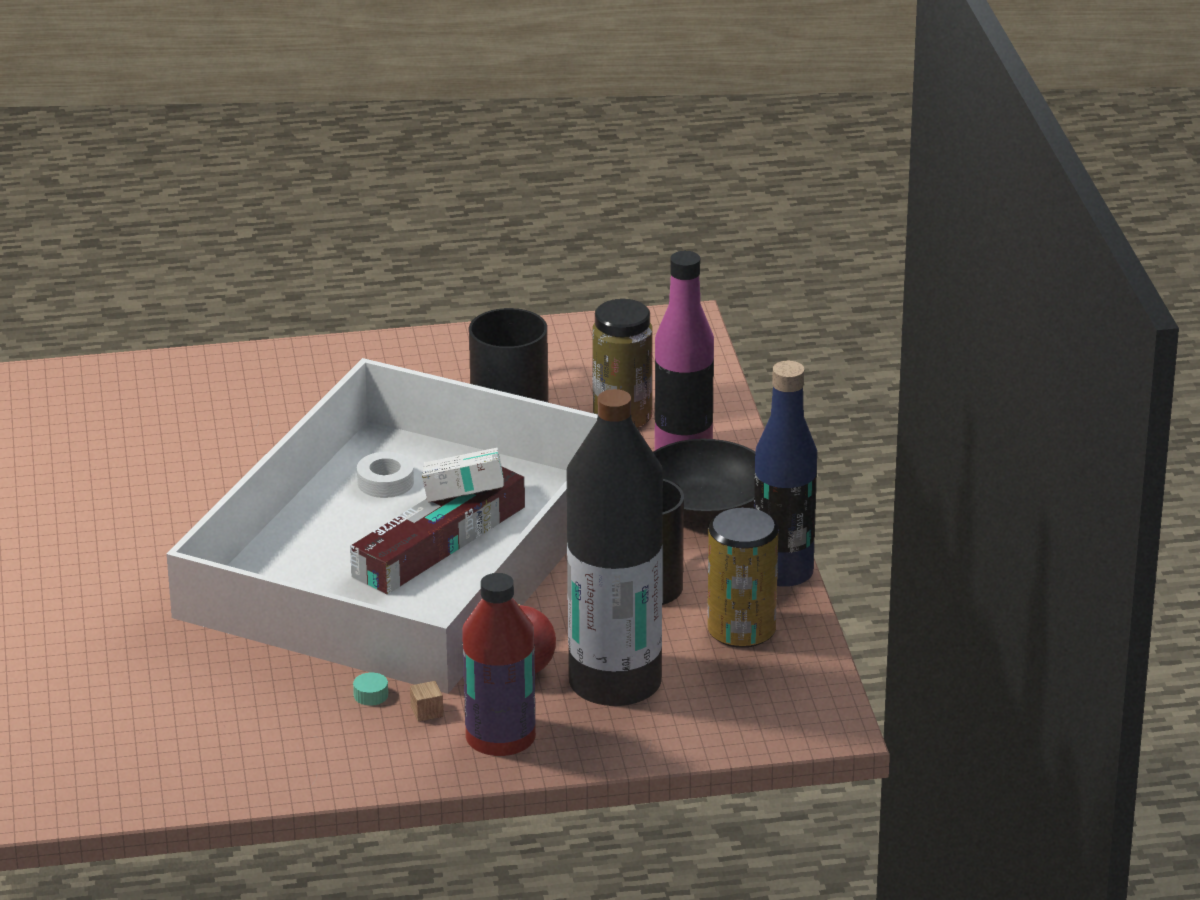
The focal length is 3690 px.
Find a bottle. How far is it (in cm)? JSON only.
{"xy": [788, 475], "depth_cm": 354.9}
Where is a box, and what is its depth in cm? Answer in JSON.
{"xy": [462, 475], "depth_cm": 366.1}
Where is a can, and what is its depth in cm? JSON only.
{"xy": [742, 577], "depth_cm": 348.3}
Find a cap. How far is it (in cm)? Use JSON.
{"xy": [370, 688], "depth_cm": 345.2}
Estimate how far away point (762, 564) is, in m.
3.481
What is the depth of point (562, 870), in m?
4.752
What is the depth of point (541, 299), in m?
5.991
